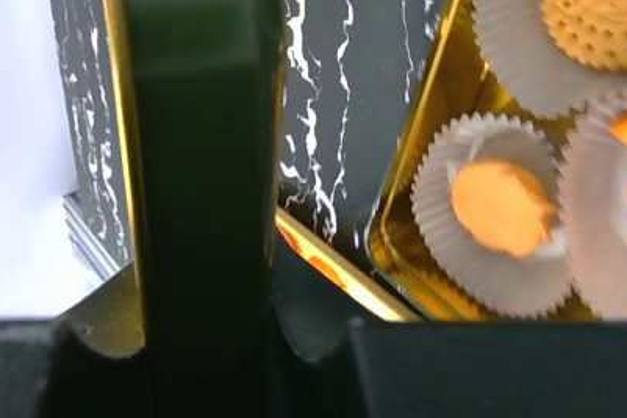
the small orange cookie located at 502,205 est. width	4.0 cm
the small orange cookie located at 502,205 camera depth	23.5 cm
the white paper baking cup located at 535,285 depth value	22.6 cm
